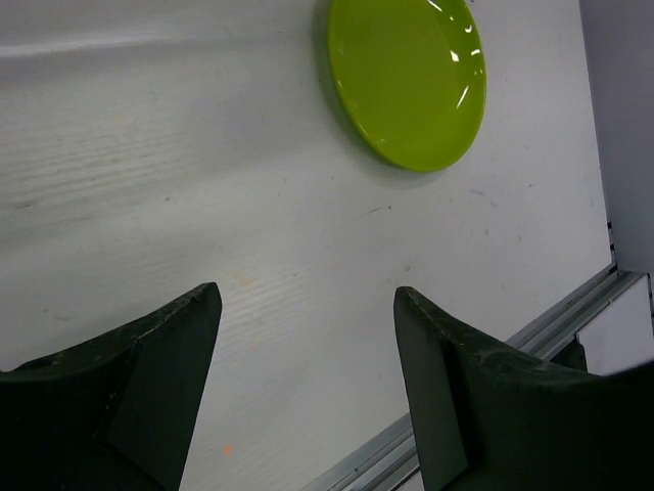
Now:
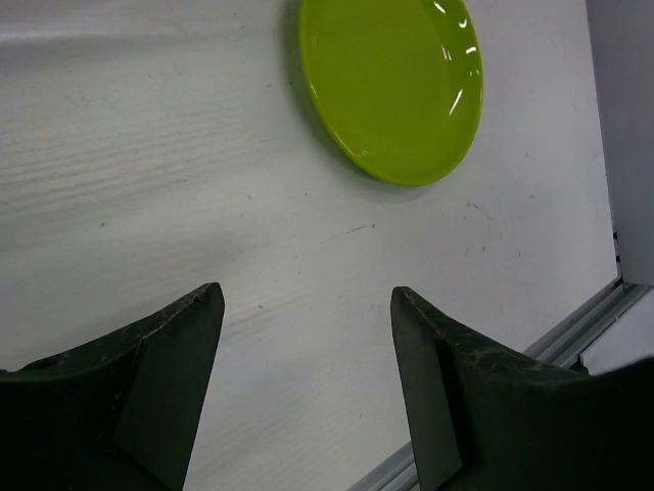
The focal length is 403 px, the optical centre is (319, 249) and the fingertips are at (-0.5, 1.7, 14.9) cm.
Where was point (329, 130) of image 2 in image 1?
[353, 121]
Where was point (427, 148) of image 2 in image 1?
[437, 139]
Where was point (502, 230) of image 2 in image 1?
[503, 216]
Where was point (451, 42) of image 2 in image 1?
[458, 45]
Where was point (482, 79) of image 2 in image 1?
[486, 78]
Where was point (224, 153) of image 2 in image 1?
[263, 141]
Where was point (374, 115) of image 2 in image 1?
[391, 108]
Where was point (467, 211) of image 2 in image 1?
[472, 196]
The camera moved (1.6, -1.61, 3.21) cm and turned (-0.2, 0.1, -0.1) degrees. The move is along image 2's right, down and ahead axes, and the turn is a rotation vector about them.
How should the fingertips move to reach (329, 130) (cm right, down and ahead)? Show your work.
Same point in image 1: (353, 121)
Lens distortion: small
Corrected for the turn = (353, 121) rotated by (0.2, -0.1, 0.1) degrees = (353, 120)
Disparity in x = 353 − 329 = 24 px
Pixels from centre = 353 − 319 = 34 px
Depth = (focal length × move right − pixels from centre × move ahead) ÷ disparity = (403 × 1.6 − 34 × 3.21) ÷ 24 = (644.8 − 109.14) ÷ 24 = 535.66 ÷ 24 = 22.3 cm
Right of the camera = (x − centre x) × depth ÷ focal length = (329 − 319) × 22.3 ÷ 403 = 0.6 cm
Down from the camera = (y − centre y) × depth ÷ focal length = (130 − 249) × 22.3 ÷ 403 = -6.6 cm
From the fingertips = (right, down, depth) − fingertips = (0.6, -6.6, 22.3) − (-0.5, 1.7, 14.9) = (1.1, -8.3, 7.4) cm
Is that point where the fingertips would close? no
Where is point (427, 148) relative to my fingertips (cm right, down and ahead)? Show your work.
Same point in image 1: (437, 139)
Lens distortion: small
Corrected for the turn = (437, 139) rotated by (0.2, -0.1, 0.1) degrees = (437, 138)
Disparity in x = 437 − 427 = 10 px
Pixels from centre = 437 − 319 = 118 px
Depth = (focal length × move right − pixels from centre × move ahead) ÷ disparity = (403 × 1.6 − 118 × 3.21) ÷ 10 = (644.8 − 378.78) ÷ 10 = 266.02 ÷ 10 = 26.6 cm
Right of the camera = (x − centre x) × depth ÷ focal length = (427 − 319) × 26.6 ÷ 403 = 7.1 cm
Down from the camera = (y − centre y) × depth ÷ focal length = (148 − 249) × 26.6 ÷ 403 = -6.7 cm
From the fingertips = (right, down, depth) − fingertips = (7.1, -6.7, 26.6) − (-0.5, 1.7, 14.9) = (7.6, -8.4, 11.7) cm
Is that point where the fingertips would close? no
